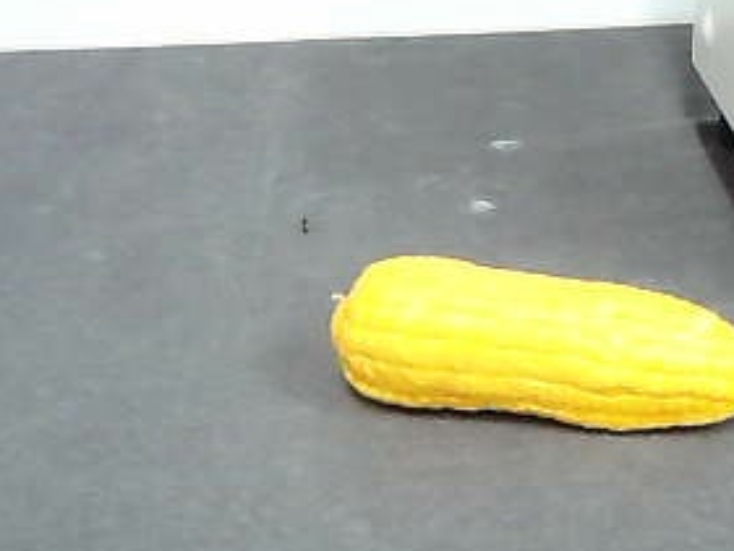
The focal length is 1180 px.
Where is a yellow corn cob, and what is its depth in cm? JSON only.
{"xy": [434, 332], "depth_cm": 35.7}
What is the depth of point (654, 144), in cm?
57.2
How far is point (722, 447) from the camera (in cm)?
36.0
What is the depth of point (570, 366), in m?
0.35
